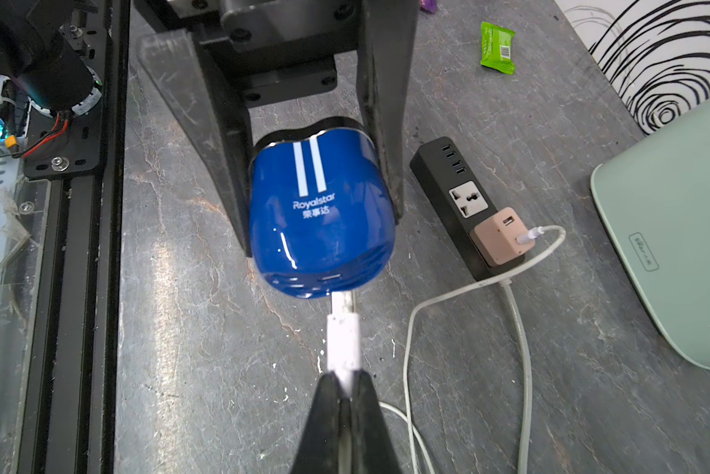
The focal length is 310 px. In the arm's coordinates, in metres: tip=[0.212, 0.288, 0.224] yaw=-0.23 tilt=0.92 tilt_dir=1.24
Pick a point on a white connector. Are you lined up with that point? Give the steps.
White connector: pixel (344, 344)
Where the gripper would land if lowered vertically: (316, 376)
Error right in the image ≈ -0.003 m
Error up in the image ≈ 0.011 m
Image right, in the arm's axes = (cos(yaw), sin(yaw)) = (cos(-0.23), sin(-0.23)) = (0.974, -0.228)
Image up, in the arm's axes = (-sin(yaw), cos(yaw)) = (0.228, 0.974)
Move = error right * image right + error up * image up = -0.003 * (0.974, -0.228) + 0.011 * (0.228, 0.974) = (0.000, 0.011) m
Goal = tip + move = (0.212, 0.288) + (0.000, 0.011) = (0.212, 0.299) m
Length of the move = sqrt(0.000^2 + 0.011^2) = 0.011 m
Lined up (within 0.02 m)? 0.011 < 0.02, so yes
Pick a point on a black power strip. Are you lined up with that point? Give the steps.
Black power strip: pixel (452, 184)
Where the gripper would land if lowered vertically: (316, 376)
Error right in the image ≈ 0.142 m
Error up in the image ≈ 0.181 m
Image right, in the arm's axes = (cos(yaw), sin(yaw)) = (cos(-0.23), sin(-0.23)) = (0.974, -0.228)
Image up, in the arm's axes = (-sin(yaw), cos(yaw)) = (0.228, 0.974)
Move = error right * image right + error up * image up = 0.142 * (0.974, -0.228) + 0.181 * (0.228, 0.974) = (0.180, 0.144) m
Goal = tip + move = (0.212, 0.288) + (0.180, 0.144) = (0.392, 0.432) m
Length of the move = sqrt(0.180^2 + 0.144^2) = 0.231 m
Lined up (within 0.02 m)? 0.231 >= 0.02, so no
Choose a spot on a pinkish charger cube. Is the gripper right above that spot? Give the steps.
Pinkish charger cube: pixel (502, 236)
Where the gripper would land if lowered vertically: (316, 376)
Error right in the image ≈ 0.161 m
Error up in the image ≈ 0.108 m
Image right, in the arm's axes = (cos(yaw), sin(yaw)) = (cos(-0.23), sin(-0.23)) = (0.974, -0.228)
Image up, in the arm's axes = (-sin(yaw), cos(yaw)) = (0.228, 0.974)
Move = error right * image right + error up * image up = 0.161 * (0.974, -0.228) + 0.108 * (0.228, 0.974) = (0.181, 0.068) m
Goal = tip + move = (0.212, 0.288) + (0.181, 0.068) = (0.393, 0.356) m
Length of the move = sqrt(0.181^2 + 0.068^2) = 0.193 m
Lined up (within 0.02 m)? 0.193 >= 0.02, so no
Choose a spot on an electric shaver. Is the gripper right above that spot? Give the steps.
Electric shaver: pixel (317, 184)
Where the gripper would land if lowered vertically: (316, 376)
Error right in the image ≈ -0.013 m
Error up in the image ≈ 0.059 m
Image right, in the arm's axes = (cos(yaw), sin(yaw)) = (cos(-0.23), sin(-0.23)) = (0.974, -0.228)
Image up, in the arm's axes = (-sin(yaw), cos(yaw)) = (0.228, 0.974)
Move = error right * image right + error up * image up = -0.013 * (0.974, -0.228) + 0.059 * (0.228, 0.974) = (0.001, 0.060) m
Goal = tip + move = (0.212, 0.288) + (0.001, 0.060) = (0.213, 0.348) m
Length of the move = sqrt(0.001^2 + 0.060^2) = 0.060 m
Lined up (within 0.02 m)? 0.060 >= 0.02, so no
